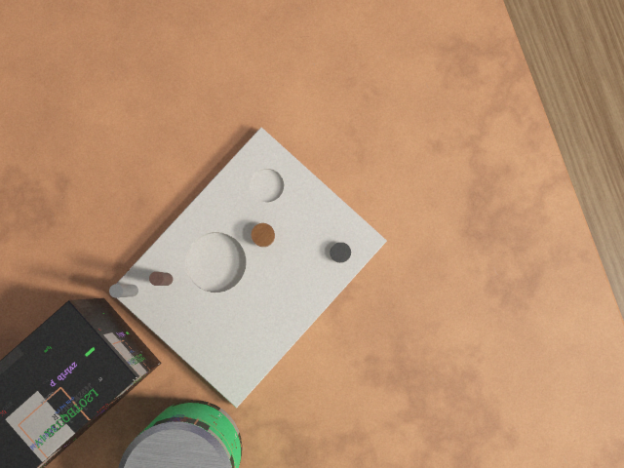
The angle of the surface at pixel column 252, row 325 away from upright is 90 degrees.
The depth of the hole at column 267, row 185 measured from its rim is 6 millimetres.
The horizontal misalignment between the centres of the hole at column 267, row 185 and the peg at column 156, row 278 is 104 millimetres.
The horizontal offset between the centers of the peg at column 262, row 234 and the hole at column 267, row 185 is 39 millimetres.
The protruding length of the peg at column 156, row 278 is 48 millimetres.
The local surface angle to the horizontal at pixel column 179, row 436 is 0 degrees.
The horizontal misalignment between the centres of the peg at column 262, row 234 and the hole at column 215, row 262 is 41 millimetres.
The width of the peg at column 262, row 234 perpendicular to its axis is 18 millimetres.
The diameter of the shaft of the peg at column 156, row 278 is 10 millimetres.
